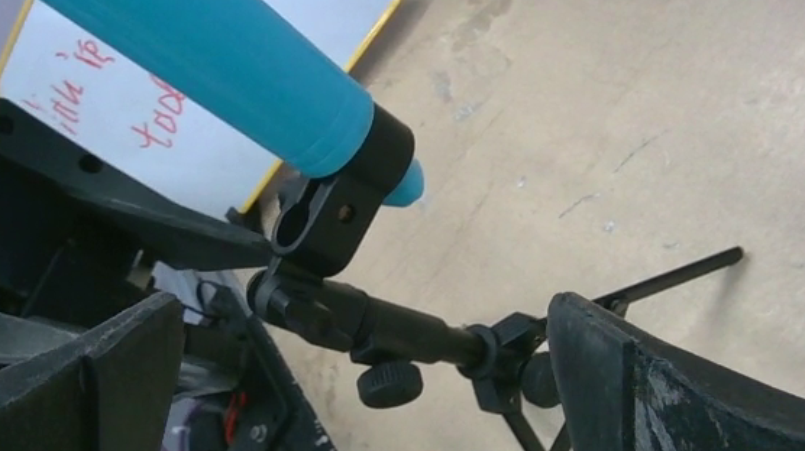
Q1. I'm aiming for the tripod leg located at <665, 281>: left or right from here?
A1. right

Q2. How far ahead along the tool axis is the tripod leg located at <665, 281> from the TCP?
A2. about 8.9 centimeters

